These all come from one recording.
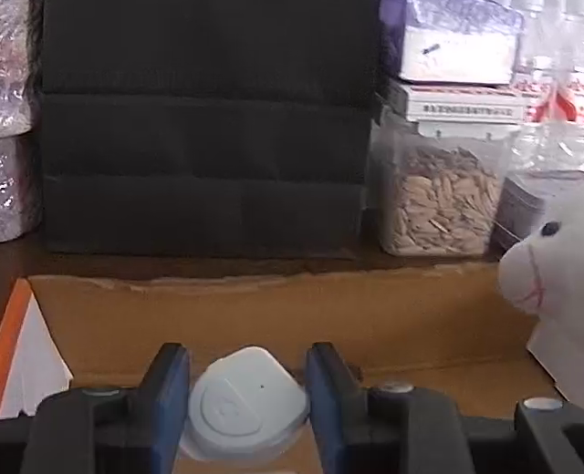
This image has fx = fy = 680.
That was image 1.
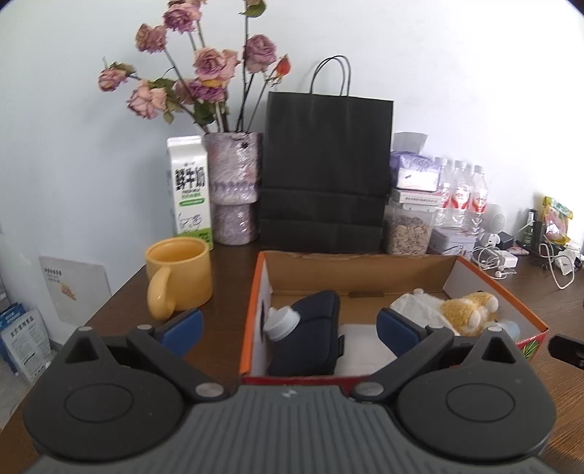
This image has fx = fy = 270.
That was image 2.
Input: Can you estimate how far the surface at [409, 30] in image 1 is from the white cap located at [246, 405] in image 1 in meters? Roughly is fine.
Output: about 0.40 meters
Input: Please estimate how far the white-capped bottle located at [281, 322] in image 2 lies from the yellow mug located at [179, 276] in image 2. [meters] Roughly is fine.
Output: about 0.15 meters
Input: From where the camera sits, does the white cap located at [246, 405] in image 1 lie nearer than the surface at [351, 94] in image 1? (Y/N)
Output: Y
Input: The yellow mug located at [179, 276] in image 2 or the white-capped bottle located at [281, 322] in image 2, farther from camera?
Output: the yellow mug
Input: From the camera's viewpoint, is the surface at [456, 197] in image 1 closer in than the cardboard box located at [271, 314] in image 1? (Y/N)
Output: N
